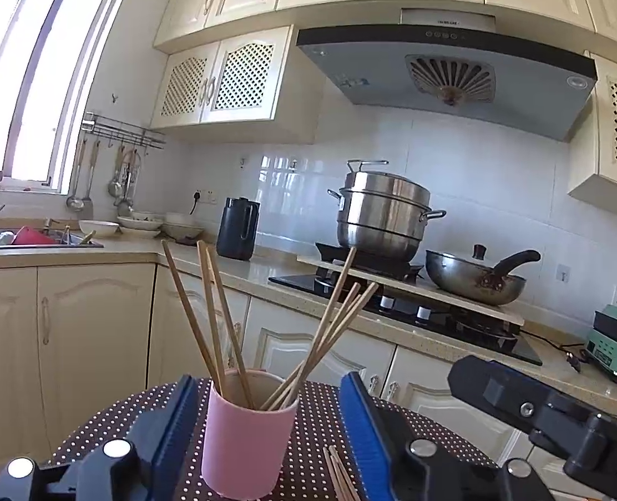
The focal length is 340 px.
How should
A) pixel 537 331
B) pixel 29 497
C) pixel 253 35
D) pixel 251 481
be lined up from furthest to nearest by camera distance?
pixel 253 35 > pixel 537 331 > pixel 251 481 > pixel 29 497

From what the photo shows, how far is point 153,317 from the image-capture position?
109.7 centimetres

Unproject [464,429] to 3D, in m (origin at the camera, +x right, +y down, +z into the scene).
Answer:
(0.370, 0.389, 0.644)

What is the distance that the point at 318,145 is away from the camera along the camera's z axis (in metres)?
1.486

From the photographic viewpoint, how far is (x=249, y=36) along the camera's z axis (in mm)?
1275

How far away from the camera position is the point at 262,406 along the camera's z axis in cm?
30.0

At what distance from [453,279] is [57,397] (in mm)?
1207

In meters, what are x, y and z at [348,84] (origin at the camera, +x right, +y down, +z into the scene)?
(0.169, -0.645, 1.213)

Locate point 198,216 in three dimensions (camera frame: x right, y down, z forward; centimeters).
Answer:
(-59.4, -19.5, 180.6)

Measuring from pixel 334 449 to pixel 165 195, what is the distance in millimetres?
1653

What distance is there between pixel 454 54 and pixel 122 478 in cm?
106.6

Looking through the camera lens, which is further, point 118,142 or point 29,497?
point 118,142

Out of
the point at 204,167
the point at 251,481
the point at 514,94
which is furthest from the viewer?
the point at 204,167

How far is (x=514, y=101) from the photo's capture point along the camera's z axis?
0.932m

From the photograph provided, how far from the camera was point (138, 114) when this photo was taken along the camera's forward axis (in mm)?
1461

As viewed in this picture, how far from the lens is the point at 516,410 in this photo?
3.90 inches

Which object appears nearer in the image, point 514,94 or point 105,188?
point 514,94

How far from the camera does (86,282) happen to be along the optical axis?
0.840 metres

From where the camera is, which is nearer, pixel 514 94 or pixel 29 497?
pixel 29 497

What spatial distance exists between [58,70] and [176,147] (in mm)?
789

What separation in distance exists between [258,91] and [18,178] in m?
1.082

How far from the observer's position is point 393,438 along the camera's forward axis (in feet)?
0.251

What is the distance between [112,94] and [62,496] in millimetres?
1719
